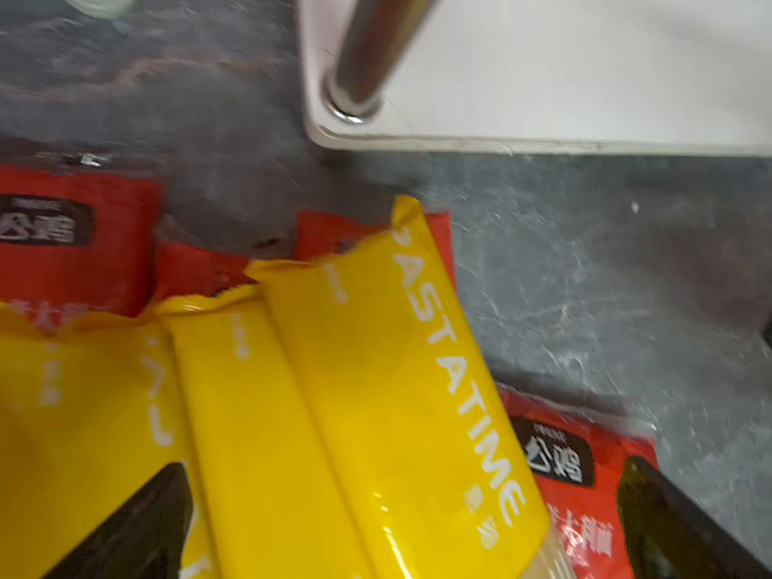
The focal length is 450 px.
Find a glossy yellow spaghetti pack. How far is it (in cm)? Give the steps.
Position in the image: (366, 314)
Edges: (330, 460), (495, 390)
Size in pixels = sqrt((495 - 330)**2 + (460 - 390)**2) = 179 px
Physical size ~ 7.8 cm
Distance from the camera = focal length * physical size / size in pixels = 450 * 7.8 / 179 = 19.6 cm
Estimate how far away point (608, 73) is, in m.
0.28
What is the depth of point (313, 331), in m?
0.18
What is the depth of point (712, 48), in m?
0.32
